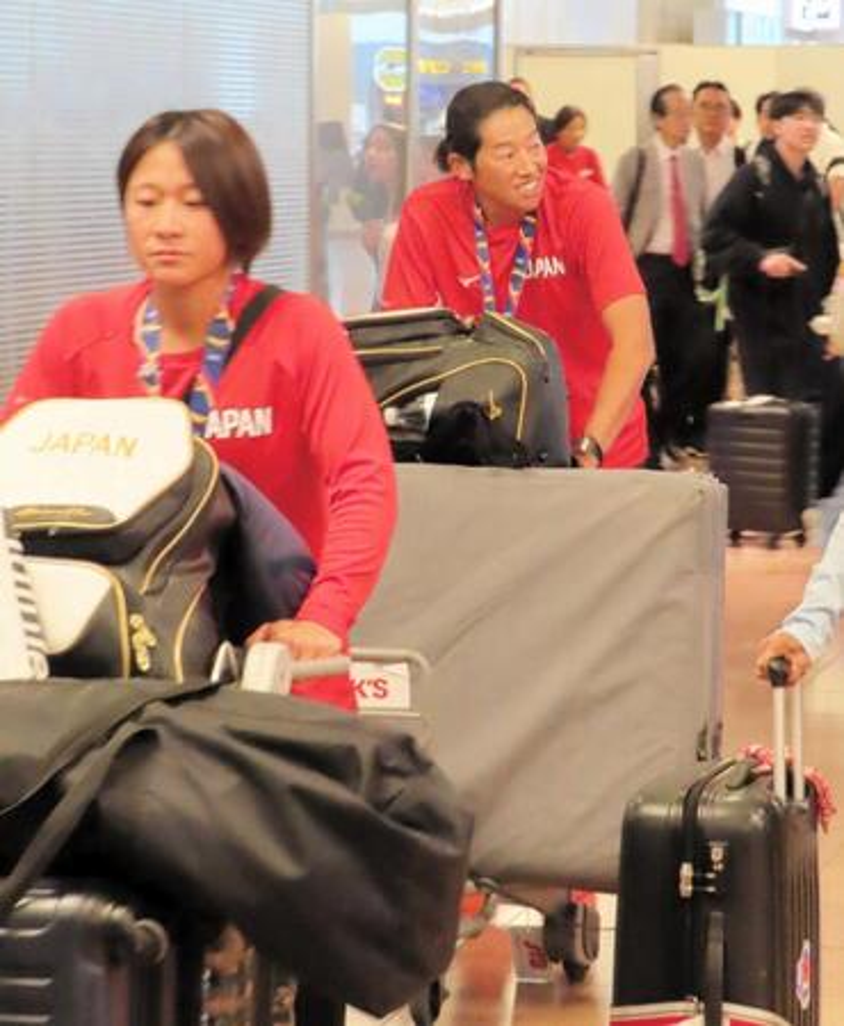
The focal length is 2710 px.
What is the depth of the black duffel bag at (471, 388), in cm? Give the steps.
Opposite edges: (368, 381), (565, 381)
Actual size: about 35.0 cm
Size in the image = 565 - 368 = 197 px
Depth = focal length * actual size / size in the image = 2710 * 35.0 / 197 = 481.5 cm
